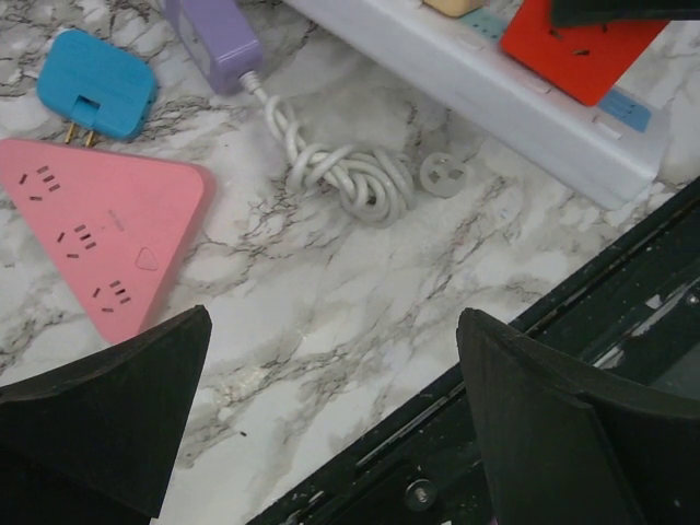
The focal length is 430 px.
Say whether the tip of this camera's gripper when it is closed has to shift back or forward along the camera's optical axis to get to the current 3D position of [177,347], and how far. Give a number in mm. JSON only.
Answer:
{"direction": "back", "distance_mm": 24}

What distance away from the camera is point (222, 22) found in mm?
272

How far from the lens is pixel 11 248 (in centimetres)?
29.9

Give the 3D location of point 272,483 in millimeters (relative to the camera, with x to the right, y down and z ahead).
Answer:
(-68, 183, 360)

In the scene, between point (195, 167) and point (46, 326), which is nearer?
point (195, 167)

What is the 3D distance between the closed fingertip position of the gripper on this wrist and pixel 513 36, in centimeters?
17.4

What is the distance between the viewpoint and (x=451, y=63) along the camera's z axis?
0.222 meters

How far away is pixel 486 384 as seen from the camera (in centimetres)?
11.9

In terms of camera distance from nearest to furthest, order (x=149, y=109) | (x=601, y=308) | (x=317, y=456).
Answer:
1. (x=149, y=109)
2. (x=317, y=456)
3. (x=601, y=308)

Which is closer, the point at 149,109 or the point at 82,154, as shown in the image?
the point at 82,154

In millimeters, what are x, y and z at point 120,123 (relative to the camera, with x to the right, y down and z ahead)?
(-160, -100, 292)

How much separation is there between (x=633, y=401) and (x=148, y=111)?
330mm

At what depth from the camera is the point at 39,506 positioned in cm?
6.9

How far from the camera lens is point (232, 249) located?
0.332 metres

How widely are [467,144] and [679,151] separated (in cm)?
22.7

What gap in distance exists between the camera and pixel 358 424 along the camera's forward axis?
371 millimetres

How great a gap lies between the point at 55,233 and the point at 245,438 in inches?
8.16

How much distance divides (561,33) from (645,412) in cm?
20.2

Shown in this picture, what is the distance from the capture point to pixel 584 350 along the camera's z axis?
41.6 centimetres

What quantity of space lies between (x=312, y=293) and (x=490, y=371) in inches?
9.65

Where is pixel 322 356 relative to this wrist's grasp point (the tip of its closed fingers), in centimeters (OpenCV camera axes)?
(-1.9, 5.5, 20.8)

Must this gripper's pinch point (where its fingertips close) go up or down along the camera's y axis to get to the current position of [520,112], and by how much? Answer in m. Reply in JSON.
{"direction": "up", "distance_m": 0.098}

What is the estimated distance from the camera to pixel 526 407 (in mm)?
93

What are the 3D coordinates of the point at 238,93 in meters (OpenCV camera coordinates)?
(-0.086, -0.131, 0.321)

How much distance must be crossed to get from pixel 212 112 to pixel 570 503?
32.3cm

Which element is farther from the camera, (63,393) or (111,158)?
(111,158)

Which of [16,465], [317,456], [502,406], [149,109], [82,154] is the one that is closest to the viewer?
[16,465]
